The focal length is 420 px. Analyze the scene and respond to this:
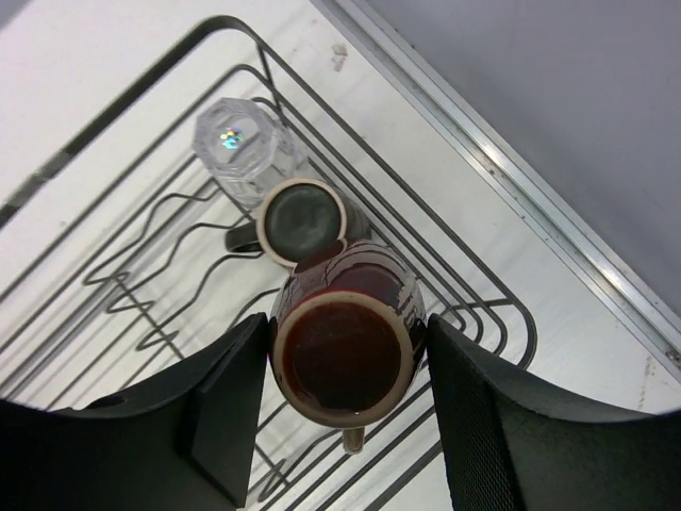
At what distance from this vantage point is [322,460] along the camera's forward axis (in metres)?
0.31

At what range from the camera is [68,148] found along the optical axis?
24.0 cm

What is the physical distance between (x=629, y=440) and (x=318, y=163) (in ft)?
1.01

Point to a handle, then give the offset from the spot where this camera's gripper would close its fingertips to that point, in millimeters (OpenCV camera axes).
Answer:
(243,237), offset (-66, -33, 116)

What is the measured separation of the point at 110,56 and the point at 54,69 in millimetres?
55

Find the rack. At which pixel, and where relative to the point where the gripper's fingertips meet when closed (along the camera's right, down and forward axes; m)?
(500, 309), offset (0.113, 0.017, 0.158)

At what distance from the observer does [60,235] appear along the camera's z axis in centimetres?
35.7

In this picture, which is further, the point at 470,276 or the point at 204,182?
the point at 204,182

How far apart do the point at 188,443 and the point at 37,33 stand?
466 mm

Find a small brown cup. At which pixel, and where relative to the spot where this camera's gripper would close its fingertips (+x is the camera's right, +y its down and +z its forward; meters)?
(343, 341), offset (0.000, 0.005, -0.030)

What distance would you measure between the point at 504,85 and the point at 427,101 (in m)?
0.06

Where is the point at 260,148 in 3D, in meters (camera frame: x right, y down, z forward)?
(-0.052, -0.067, 0.246)

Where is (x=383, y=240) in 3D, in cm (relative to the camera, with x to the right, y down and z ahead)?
(2.6, -1.7, 31.9)

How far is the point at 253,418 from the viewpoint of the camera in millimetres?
117

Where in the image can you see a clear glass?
[239,144]

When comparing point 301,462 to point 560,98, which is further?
point 301,462

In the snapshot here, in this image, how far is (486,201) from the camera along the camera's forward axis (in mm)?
314

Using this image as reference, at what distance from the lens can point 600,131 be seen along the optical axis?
25.5 cm

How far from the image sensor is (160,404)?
0.07 meters

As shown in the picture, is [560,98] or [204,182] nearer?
[560,98]

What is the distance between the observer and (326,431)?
0.32 metres
